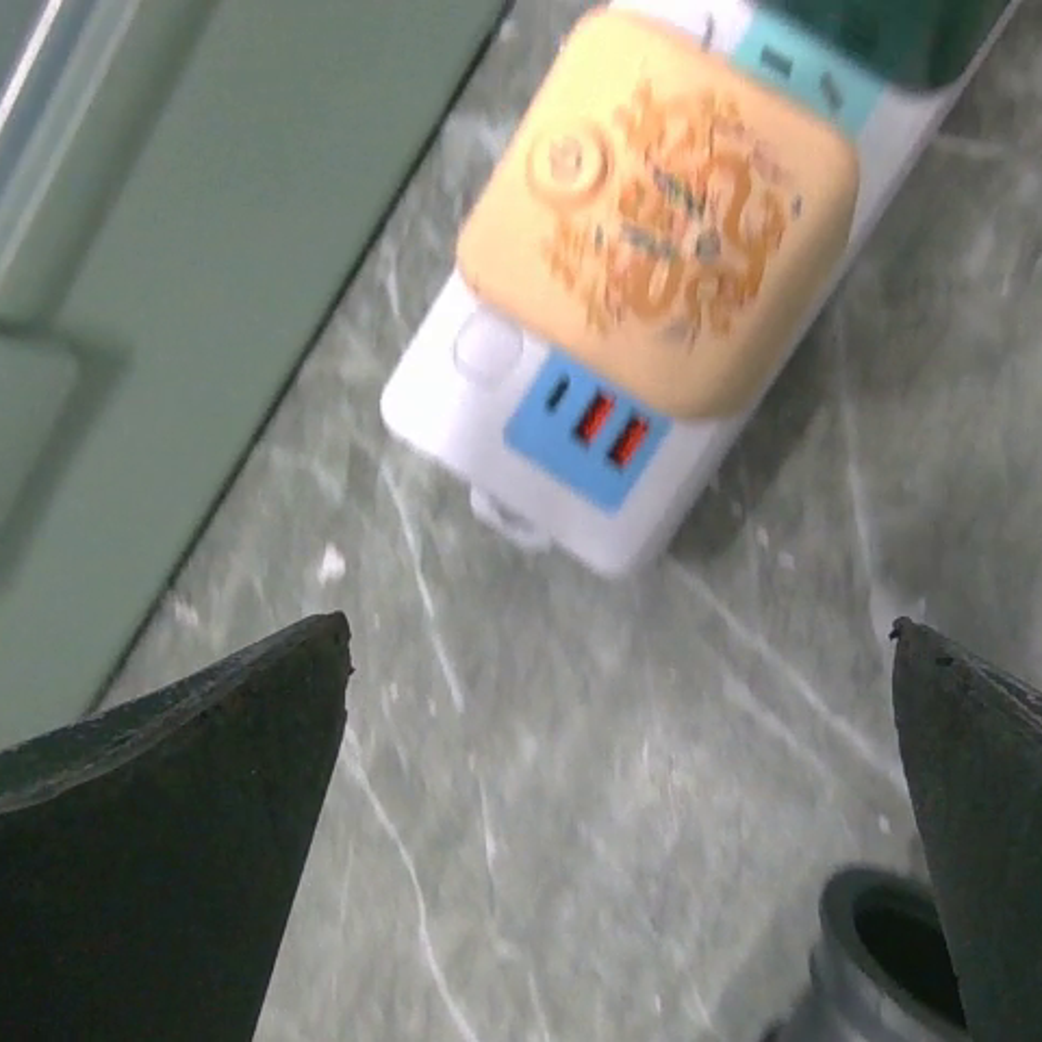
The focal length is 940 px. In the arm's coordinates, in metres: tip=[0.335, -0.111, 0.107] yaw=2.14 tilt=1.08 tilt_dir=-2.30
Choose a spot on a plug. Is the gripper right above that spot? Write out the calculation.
Plug: pixel (585, 428)
Going straight down, the gripper lands at: (808, 643)
Offset right in the image ≈ -0.045 m
Offset up in the image ≈ 0.052 m
Image right, in the arm's axes = (cos(yaw), sin(yaw)) = (cos(2.14), sin(2.14)) = (-0.539, 0.842)
Image up, in the arm's axes = (-sin(yaw), cos(yaw)) = (-0.842, -0.539)
Move = offset right × image right + offset up × image up = -0.045 × (-0.539, 0.842) + 0.052 × (-0.842, -0.539) = (-0.020, -0.066) m
Target = tip + move = (0.335, -0.111) + (-0.020, -0.066) = (0.315, -0.177) m
Length of the move = √((-0.020)² + (-0.066)²) = 0.069 m
Lined up (within 0.02 m)? 0.069 ≥ 0.02, so no
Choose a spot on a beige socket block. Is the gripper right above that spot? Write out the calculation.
Beige socket block: pixel (654, 237)
Going straight down, the gripper lands at: (808, 643)
Offset right in the image ≈ 0.004 m
Offset up in the image ≈ 0.067 m
Image right, in the arm's axes = (cos(yaw), sin(yaw)) = (cos(2.14), sin(2.14)) = (-0.539, 0.842)
Image up, in the arm's axes = (-sin(yaw), cos(yaw)) = (-0.842, -0.539)
Move = offset right × image right + offset up × image up = 0.004 × (-0.539, 0.842) + 0.067 × (-0.842, -0.539) = (-0.059, -0.033) m
Target = tip + move = (0.335, -0.111) + (-0.059, -0.033) = (0.276, -0.144) m
Length of the move = √((-0.059)² + (-0.033)²) = 0.068 m
Lined up (within 0.02 m)? 0.068 ≥ 0.02, so no
